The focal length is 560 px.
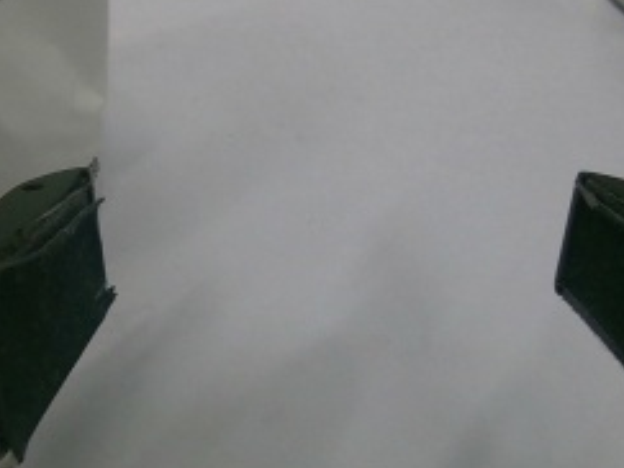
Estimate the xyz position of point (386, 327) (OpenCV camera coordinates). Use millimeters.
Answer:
(18, 22, 134)

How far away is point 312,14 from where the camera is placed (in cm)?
20.7

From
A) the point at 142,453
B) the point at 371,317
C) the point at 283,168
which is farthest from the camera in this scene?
the point at 283,168

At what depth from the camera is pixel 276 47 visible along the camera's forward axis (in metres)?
0.19

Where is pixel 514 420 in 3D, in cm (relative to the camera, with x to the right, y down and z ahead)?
(4.5, 4.2, 12.7)

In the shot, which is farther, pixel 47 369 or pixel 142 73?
pixel 142 73

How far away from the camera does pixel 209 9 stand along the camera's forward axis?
196 millimetres

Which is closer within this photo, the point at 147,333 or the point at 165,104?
the point at 147,333

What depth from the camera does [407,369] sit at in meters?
0.13

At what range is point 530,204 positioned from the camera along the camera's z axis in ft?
0.56

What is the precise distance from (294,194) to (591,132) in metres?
0.12

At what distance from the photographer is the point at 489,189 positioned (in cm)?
17.0

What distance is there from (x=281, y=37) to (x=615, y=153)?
0.402 ft

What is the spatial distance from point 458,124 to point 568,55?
0.256 ft

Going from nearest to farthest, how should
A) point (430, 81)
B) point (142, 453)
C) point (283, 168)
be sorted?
point (142, 453) < point (283, 168) < point (430, 81)

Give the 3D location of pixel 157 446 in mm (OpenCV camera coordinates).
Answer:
(-30, 41, 108)

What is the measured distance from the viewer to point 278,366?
0.403 feet

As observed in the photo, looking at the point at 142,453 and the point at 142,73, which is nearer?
the point at 142,453

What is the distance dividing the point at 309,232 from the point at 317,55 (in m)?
0.08

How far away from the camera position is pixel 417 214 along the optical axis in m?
0.16

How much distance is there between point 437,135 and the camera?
180 millimetres

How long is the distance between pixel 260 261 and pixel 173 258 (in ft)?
0.07
